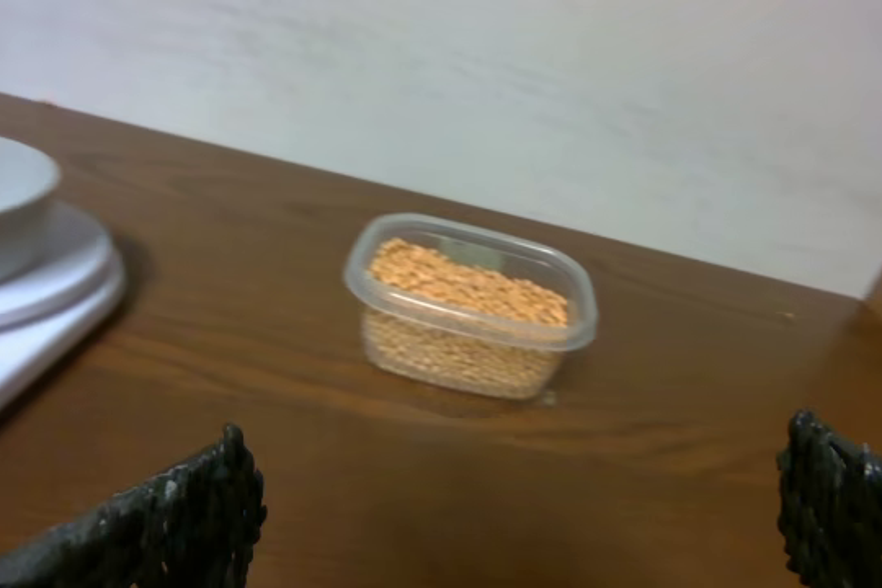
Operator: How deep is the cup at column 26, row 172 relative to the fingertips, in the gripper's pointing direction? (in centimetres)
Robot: 21.8 centimetres
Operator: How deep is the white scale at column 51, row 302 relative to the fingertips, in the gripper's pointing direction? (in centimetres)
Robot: 17.9 centimetres
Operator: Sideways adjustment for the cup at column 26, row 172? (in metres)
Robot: left 0.269 metres
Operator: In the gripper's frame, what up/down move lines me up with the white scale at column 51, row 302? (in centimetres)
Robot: down 5.1 centimetres
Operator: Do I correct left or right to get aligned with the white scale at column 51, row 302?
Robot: left
